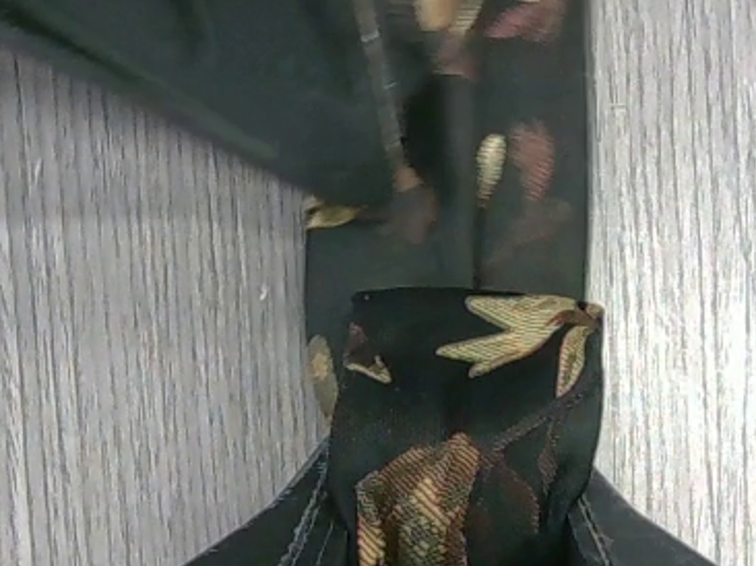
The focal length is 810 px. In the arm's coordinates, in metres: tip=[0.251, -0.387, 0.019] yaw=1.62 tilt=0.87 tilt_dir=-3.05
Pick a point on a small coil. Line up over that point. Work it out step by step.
Small coil: pixel (463, 463)
Where the gripper would land: (456, 463)
Error right in the image ≈ 0.003 m
Error up in the image ≈ 0.005 m
Image right, in the arm's axes = (cos(yaw), sin(yaw)) = (cos(1.62), sin(1.62)) = (-0.049, 0.999)
Image up, in the arm's axes = (-sin(yaw), cos(yaw)) = (-0.999, -0.049)
Move = error right × image right + error up × image up = 0.003 × (-0.049, 0.999) + 0.005 × (-0.999, -0.049) = (-0.005, 0.003) m
Goal = tip + move = (0.251, -0.387) + (-0.005, 0.003) = (0.246, -0.384) m
Length of the move = √((-0.005)² + 0.003²) = 0.006 m
Already lined up (within 0.02 m)? 0.006 < 0.02, so yes
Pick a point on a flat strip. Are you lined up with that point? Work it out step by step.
Flat strip: pixel (484, 91)
Where the gripper would land: (456, 463)
Error right in the image ≈ 0.005 m
Error up in the image ≈ 0.065 m
Image right, in the arm's axes = (cos(yaw), sin(yaw)) = (cos(1.62), sin(1.62)) = (-0.049, 0.999)
Image up, in the arm's axes = (-sin(yaw), cos(yaw)) = (-0.999, -0.049)
Move = error right × image right + error up × image up = 0.005 × (-0.049, 0.999) + 0.065 × (-0.999, -0.049) = (-0.065, 0.002) m
Goal = tip + move = (0.251, -0.387) + (-0.065, 0.002) = (0.186, -0.385) m
Length of the move = √((-0.065)² + 0.002²) = 0.065 m
Lined up (within 0.02 m)? 0.065 ≥ 0.02, so no
